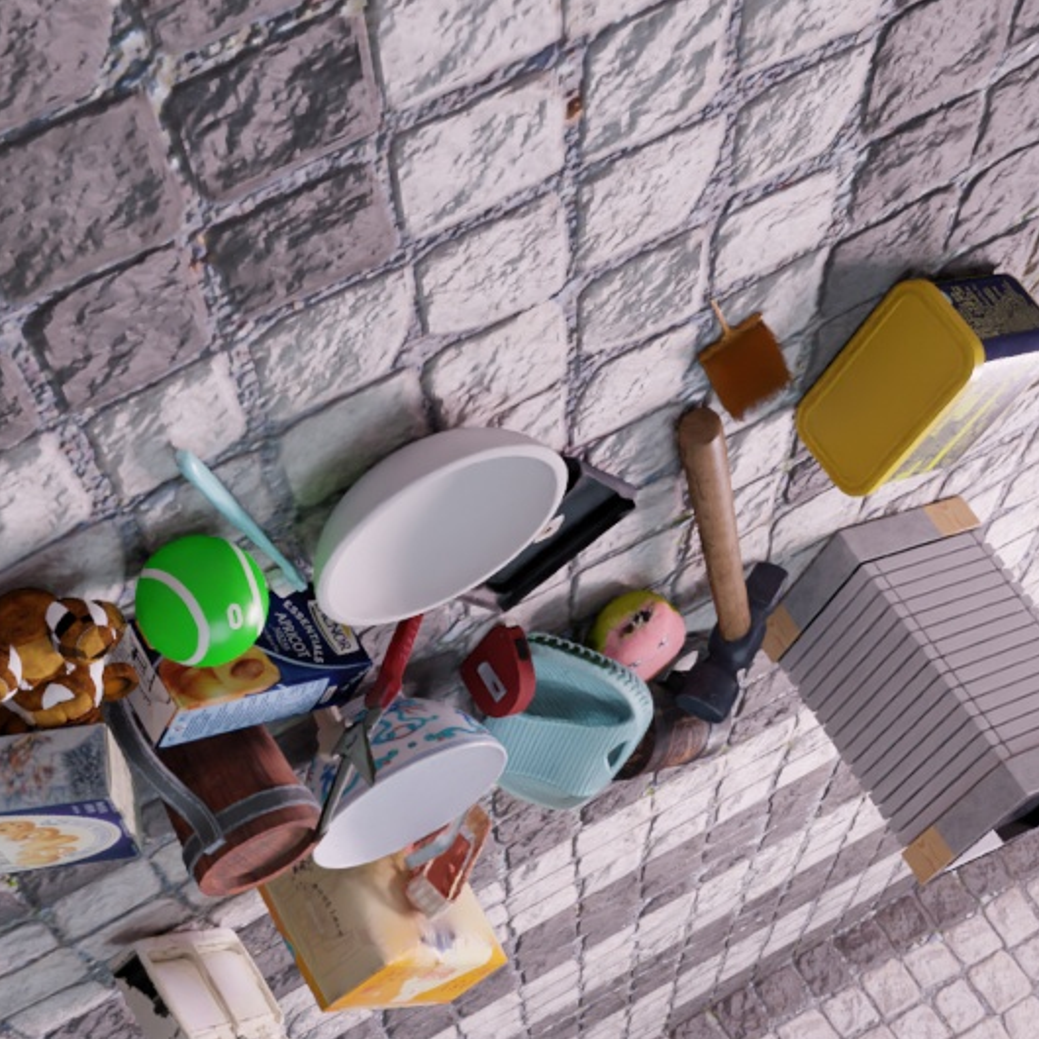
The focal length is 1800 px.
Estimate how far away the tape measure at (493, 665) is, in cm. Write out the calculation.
Opposite edges: (498, 623), (498, 718)
Real span ≈ 6.3 cm
Apparent span = 718 − 623 = 95 px
Depth = focal length × real span ÷ apparent span = 1800 × 6.3 ÷ 95 = 119.4 cm
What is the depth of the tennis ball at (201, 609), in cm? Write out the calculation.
Opposite edges: (134, 599), (268, 599)
Real span ≈ 6.6 cm
Apparent span = 268 − 134 = 134 px
Depth = focal length × real span ÷ apparent span = 1800 × 6.6 ÷ 134 = 88.7 cm
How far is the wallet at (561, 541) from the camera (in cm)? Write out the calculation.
Opposite edges: (602, 469), (505, 611)
Real span ≈ 10.2 cm
Apparent span = √((602 − 505)² + (611 − 469)²) = 172 px
Depth = focal length × real span ÷ apparent span = 1800 × 10.2 ÷ 172 = 106.7 cm
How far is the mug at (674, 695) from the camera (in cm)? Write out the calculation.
Opposite edges: (615, 776), (738, 676)
Real span ≈ 12.4 cm
Apparent span = √((738 − 615)² + (776 − 676)²) = 159 px
Depth = focal length × real span ÷ apparent span = 1800 × 12.4 ÷ 159 = 140.4 cm
